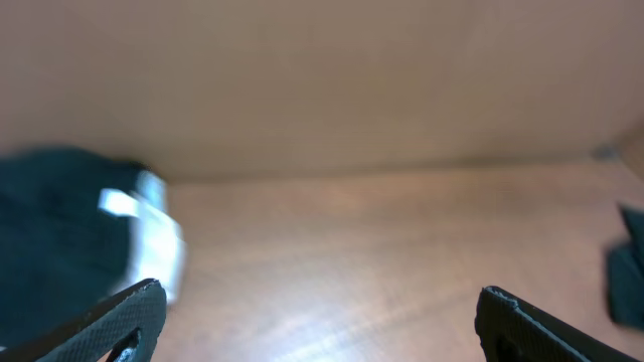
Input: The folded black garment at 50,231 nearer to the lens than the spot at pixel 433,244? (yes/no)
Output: yes
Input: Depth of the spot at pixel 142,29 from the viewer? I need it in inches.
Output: Estimated at 13.0 inches.
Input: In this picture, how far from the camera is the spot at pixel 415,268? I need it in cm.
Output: About 52.8 centimetres from the camera.
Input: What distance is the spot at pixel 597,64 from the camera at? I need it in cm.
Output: Around 55.2 centimetres.
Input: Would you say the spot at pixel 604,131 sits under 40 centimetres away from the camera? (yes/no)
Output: no
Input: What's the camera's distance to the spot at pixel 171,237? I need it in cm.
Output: Close to 39.5 centimetres.
